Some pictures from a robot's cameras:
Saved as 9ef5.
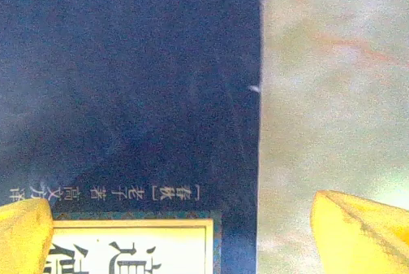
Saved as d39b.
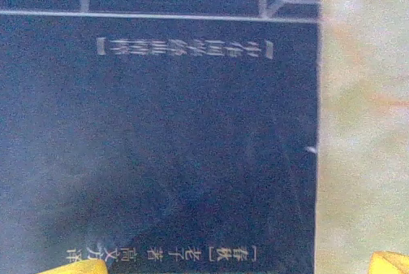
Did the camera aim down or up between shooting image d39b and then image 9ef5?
down

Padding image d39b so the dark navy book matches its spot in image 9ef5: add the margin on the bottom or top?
bottom

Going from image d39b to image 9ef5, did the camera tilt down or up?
down

